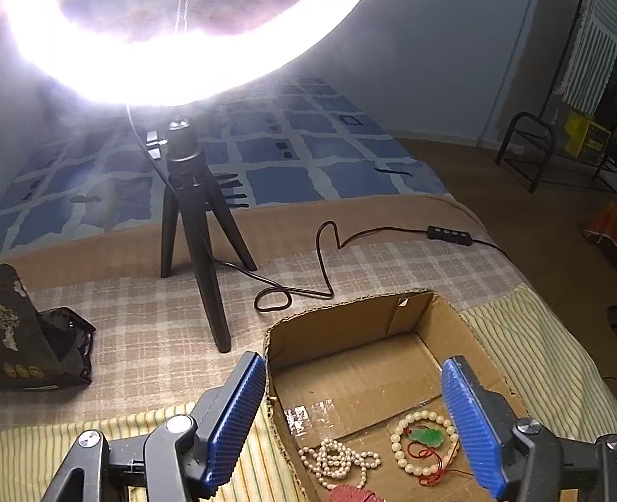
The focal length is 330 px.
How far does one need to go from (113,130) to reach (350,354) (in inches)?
32.99

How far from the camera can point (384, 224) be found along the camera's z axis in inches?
18.78

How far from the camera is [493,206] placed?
51.49 inches

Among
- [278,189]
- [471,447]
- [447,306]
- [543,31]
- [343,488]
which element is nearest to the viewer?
[471,447]

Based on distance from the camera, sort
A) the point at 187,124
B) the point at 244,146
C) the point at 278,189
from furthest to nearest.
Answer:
1. the point at 244,146
2. the point at 278,189
3. the point at 187,124

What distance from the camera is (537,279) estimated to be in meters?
0.957

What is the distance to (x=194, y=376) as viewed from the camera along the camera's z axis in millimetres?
275

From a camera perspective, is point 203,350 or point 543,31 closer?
point 203,350

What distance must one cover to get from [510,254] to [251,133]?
0.977m

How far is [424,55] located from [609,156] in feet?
5.145

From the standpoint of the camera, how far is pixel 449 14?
1.279m

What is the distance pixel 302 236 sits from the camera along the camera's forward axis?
0.437 m

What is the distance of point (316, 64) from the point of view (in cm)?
138.2

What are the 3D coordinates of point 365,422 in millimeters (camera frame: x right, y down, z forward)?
(44, 142, 245)

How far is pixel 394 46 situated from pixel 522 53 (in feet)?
3.001

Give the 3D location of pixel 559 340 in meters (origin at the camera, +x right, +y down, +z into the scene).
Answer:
(0.317, 0.110, 0.319)

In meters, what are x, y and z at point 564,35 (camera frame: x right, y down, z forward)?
(1.654, -1.553, 1.360)

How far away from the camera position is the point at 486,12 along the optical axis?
1.270 m

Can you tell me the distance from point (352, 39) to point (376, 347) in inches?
59.49

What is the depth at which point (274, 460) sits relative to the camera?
0.221 m

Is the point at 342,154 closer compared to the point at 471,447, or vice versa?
the point at 471,447

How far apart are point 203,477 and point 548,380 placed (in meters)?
0.376
